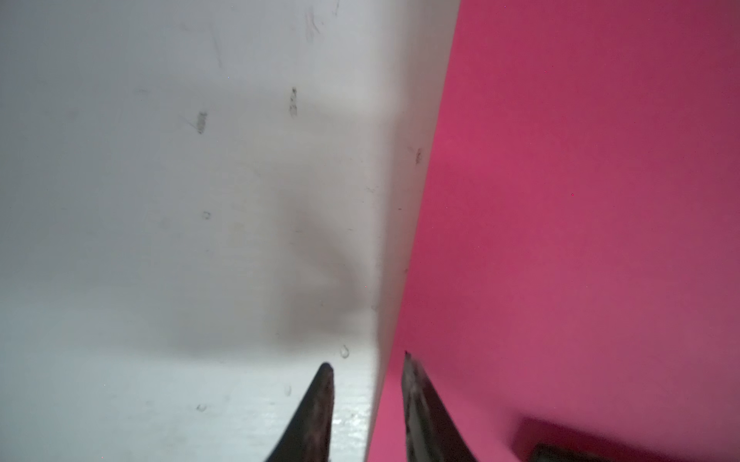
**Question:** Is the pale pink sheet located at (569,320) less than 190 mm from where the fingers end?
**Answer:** Yes

